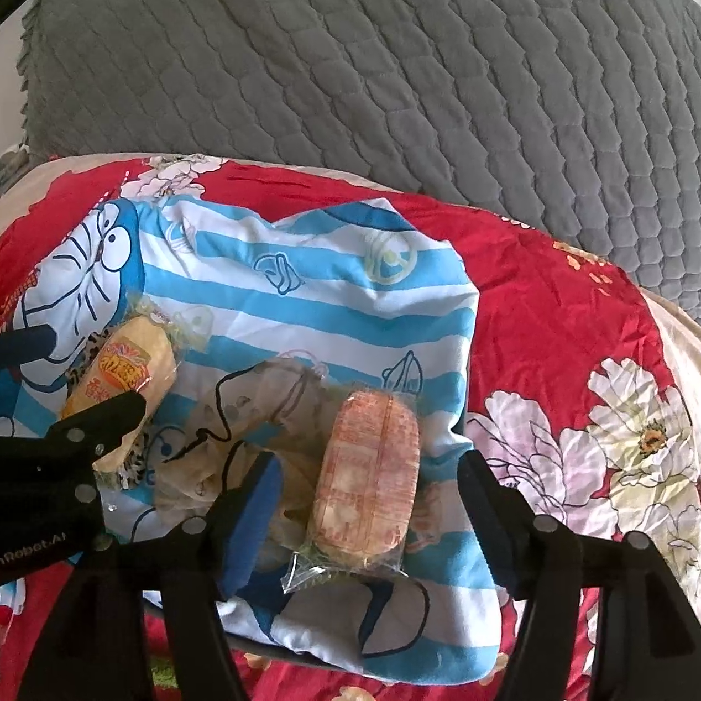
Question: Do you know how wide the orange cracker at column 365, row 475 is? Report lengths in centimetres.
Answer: 3.8 centimetres

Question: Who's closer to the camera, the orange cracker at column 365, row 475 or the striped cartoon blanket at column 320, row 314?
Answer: the orange cracker

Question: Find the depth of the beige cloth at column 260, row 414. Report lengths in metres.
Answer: 0.142 metres

